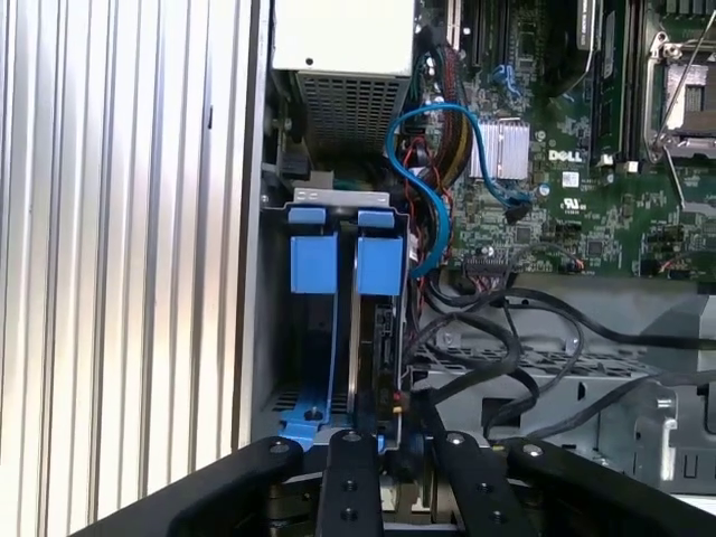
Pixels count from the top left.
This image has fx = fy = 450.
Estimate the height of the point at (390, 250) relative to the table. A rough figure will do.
0.15 meters
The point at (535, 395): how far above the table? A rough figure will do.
0.09 meters
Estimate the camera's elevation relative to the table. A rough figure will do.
0.35 meters
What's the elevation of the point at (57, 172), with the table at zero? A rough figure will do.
0.00 meters
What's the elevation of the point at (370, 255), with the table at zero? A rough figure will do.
0.15 meters
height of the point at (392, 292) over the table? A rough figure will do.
0.15 meters
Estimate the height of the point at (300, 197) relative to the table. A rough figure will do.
0.15 meters
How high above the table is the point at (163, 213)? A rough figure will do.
0.00 meters
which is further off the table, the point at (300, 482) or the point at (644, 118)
The point at (300, 482)
